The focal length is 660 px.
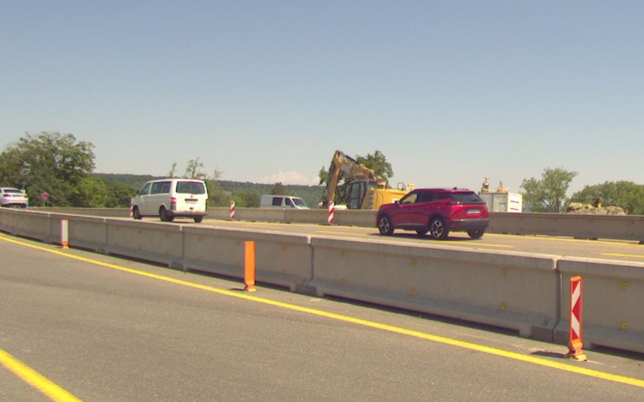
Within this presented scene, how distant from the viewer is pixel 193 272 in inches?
484

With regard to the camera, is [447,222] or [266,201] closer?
[447,222]

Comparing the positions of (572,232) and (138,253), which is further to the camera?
(572,232)

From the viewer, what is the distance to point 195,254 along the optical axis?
12.1 meters

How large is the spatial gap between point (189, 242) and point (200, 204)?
18.3 meters

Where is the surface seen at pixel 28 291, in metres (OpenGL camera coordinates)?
(-4.15, -1.25, -10.22)

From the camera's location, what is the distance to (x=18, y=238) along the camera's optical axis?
2207cm

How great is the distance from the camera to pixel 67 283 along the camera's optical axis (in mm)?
11165

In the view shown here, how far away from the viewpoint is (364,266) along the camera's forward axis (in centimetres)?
840

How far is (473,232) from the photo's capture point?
60.2 feet

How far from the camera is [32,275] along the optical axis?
40.3ft

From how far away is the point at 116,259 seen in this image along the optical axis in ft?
48.5

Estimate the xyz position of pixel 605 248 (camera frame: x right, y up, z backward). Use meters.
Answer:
(7.65, -1.26, -17.08)

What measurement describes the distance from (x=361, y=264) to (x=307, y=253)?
116cm

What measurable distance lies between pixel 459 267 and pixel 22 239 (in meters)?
17.6

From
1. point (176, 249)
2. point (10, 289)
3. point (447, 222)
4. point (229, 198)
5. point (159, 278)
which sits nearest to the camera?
point (10, 289)

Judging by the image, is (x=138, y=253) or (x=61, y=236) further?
(x=61, y=236)

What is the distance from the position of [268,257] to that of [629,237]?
13.0 metres

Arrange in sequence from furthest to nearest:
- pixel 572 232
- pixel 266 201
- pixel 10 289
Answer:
pixel 266 201 > pixel 572 232 > pixel 10 289

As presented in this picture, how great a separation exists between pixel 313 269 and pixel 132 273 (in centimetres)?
443

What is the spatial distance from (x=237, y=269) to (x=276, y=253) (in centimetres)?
114

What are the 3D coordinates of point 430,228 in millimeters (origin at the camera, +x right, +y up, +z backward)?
(3302, -817, -19757)

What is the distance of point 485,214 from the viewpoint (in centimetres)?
1838
